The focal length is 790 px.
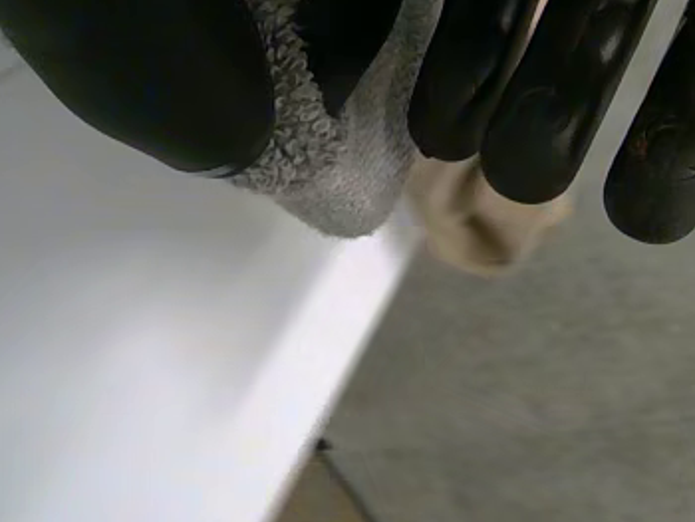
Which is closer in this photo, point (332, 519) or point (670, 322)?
point (670, 322)

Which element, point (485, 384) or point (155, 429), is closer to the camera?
point (155, 429)

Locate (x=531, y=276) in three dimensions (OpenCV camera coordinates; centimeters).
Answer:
(20.0, 1.7, 83.9)

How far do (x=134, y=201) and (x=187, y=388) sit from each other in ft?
0.166

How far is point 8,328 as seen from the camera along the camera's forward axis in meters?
0.178

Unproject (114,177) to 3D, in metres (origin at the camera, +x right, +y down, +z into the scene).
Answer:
(-0.058, -0.021, 0.201)

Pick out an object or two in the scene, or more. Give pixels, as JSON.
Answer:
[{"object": "grey towel", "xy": [310, 157]}]

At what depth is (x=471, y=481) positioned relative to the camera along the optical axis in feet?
3.673

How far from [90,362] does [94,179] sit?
0.044 meters

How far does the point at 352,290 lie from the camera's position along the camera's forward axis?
0.865 ft

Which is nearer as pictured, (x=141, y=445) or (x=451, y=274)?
(x=141, y=445)

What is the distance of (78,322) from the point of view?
0.190 meters

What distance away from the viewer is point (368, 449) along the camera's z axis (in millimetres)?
1181

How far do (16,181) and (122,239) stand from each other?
0.029 metres

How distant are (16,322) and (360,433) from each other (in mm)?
1015

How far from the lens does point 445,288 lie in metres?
0.903

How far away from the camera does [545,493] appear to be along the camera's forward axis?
1067 millimetres

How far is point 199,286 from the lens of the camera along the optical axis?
0.712ft
